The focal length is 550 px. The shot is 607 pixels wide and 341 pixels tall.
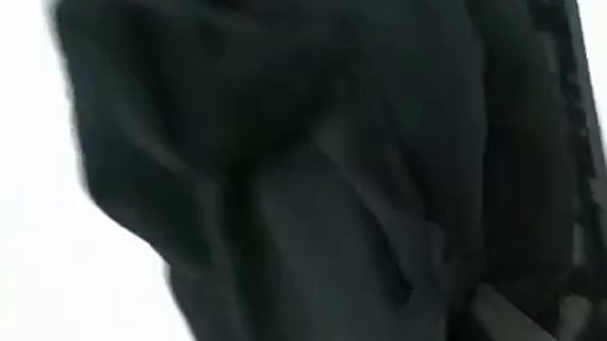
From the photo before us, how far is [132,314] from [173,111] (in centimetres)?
10.8

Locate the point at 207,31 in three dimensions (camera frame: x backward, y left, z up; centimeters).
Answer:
(-17.1, 2.7, 4.0)

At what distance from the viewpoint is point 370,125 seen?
0.147 meters

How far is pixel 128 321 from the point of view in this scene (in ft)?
0.809

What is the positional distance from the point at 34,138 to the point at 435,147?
198 mm

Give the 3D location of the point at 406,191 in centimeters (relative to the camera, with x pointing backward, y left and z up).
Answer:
(-14.0, -2.7, -0.5)

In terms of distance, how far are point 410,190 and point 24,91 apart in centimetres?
20.1

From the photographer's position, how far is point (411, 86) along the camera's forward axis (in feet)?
0.467

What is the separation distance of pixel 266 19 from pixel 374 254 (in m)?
0.073

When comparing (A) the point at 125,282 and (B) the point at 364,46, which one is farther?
(A) the point at 125,282

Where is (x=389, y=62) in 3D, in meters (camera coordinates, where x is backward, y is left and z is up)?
(-0.145, -0.023, 0.028)

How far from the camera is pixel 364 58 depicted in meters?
0.150

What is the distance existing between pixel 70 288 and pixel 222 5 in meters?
0.156

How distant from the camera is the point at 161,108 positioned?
18.1cm

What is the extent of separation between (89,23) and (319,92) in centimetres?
7.5

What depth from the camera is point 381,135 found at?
14.5 cm

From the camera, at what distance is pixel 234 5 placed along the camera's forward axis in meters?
0.170

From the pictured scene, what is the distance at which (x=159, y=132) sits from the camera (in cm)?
18.2

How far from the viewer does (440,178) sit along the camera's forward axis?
138 mm
